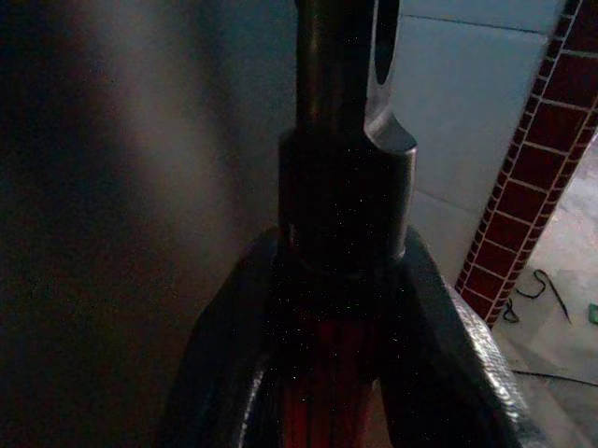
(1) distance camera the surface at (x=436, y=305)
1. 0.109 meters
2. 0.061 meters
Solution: 2.
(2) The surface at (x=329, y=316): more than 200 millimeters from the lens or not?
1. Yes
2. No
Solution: 2.
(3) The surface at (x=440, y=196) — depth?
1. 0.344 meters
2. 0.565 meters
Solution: 2.
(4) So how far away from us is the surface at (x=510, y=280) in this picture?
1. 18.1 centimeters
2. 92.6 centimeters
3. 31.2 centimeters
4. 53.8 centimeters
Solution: 4.
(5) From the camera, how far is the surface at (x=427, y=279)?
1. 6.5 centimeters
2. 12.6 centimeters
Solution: 1.
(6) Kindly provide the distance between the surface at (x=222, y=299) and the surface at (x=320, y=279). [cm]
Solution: 1.7 centimeters
